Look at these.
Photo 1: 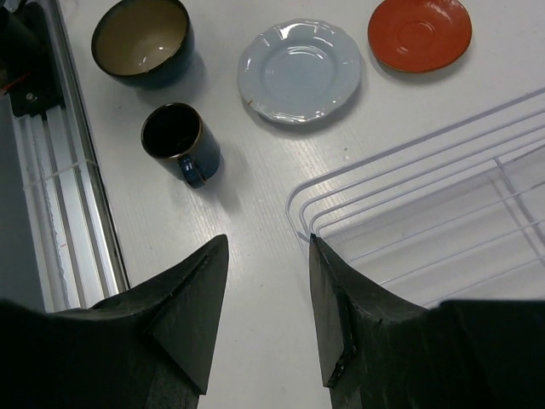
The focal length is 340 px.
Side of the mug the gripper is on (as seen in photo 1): right
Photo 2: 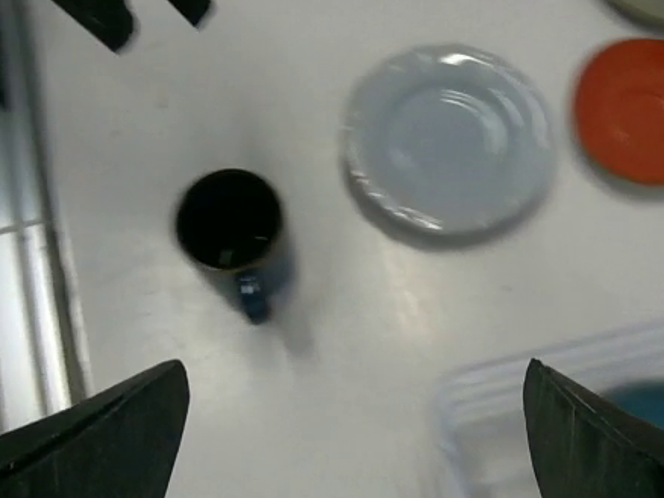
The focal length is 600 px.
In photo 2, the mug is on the left.
